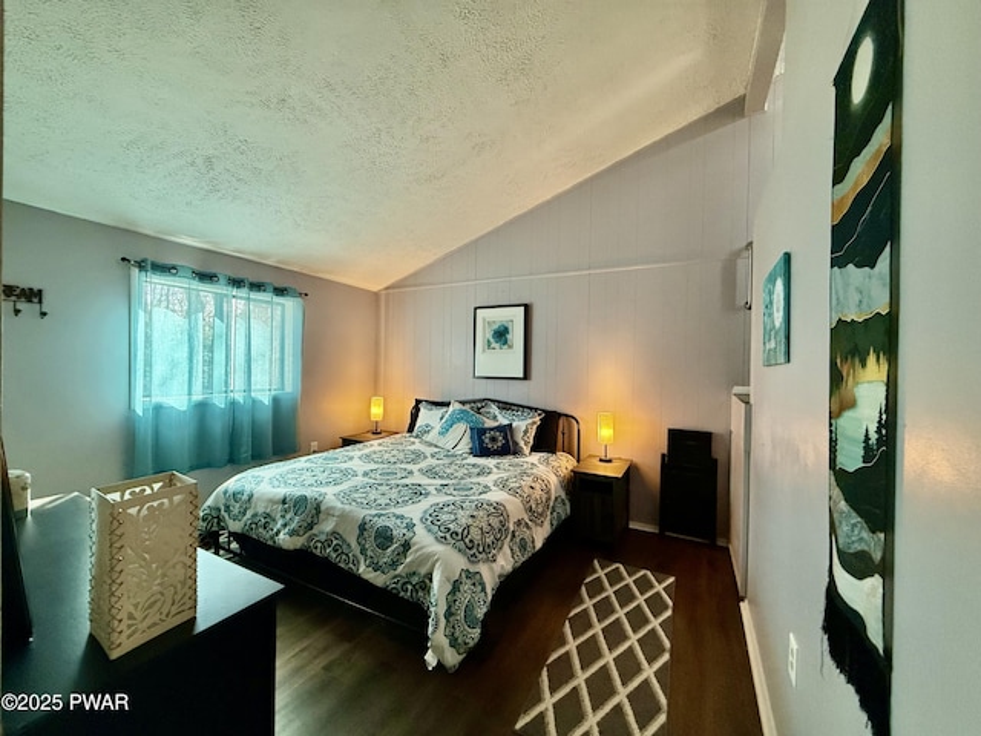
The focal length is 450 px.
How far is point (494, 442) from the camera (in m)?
3.418
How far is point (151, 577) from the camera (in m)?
0.953
